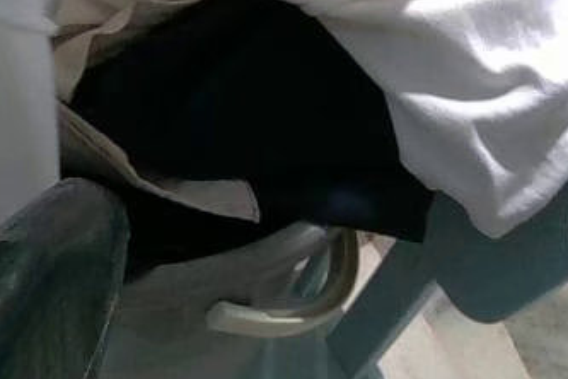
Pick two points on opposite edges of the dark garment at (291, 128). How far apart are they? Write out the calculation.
Actual size ≈ 14.9 cm
Edge pixels: (139, 42), (426, 206)
Size in pixels = √((426 - 139)² + (206 - 42)²) = 331 px
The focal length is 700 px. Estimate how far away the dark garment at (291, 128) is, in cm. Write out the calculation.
Depth = focal length × actual size / size in pixels = 700 × 14.9 / 331 = 31.5 cm
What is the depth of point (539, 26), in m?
0.298
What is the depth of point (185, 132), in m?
0.303
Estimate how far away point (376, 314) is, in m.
0.557
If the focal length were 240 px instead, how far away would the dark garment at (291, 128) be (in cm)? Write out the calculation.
Depth = focal length × actual size / size in pixels = 240 × 14.9 / 331 = 10.8 cm
